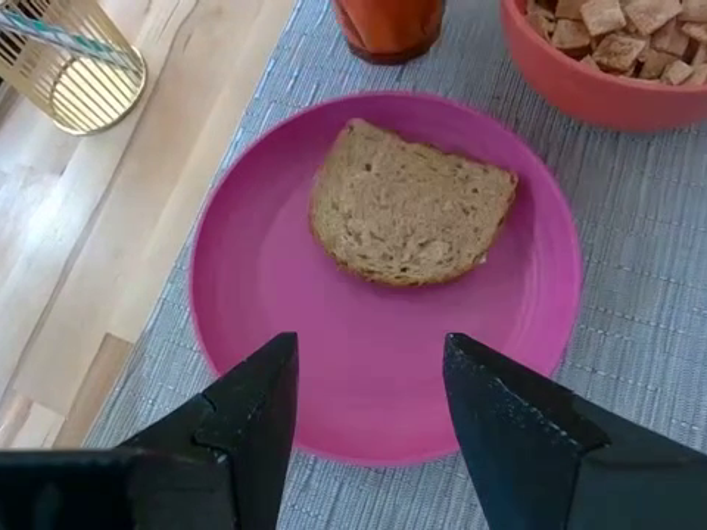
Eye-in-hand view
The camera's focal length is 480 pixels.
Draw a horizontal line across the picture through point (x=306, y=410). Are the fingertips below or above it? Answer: The fingertips appear above point (x=306, y=410) in the picture.
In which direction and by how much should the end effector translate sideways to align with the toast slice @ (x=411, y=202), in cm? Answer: For the toast slice @ (x=411, y=202): 3.2 centimetres right.
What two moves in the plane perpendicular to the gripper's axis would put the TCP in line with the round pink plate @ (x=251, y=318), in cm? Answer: In the gripper's frame, pointing the fingers straight at the round pink plate @ (x=251, y=318) calls for a shift of 5.2 centimetres left and 5.7 centimetres down.
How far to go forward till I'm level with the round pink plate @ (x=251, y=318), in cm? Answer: Roughly 13.5 centimetres.
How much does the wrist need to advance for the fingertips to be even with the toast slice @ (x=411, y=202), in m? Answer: Estimated 0.147 metres.
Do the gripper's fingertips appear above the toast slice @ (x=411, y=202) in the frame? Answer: No.
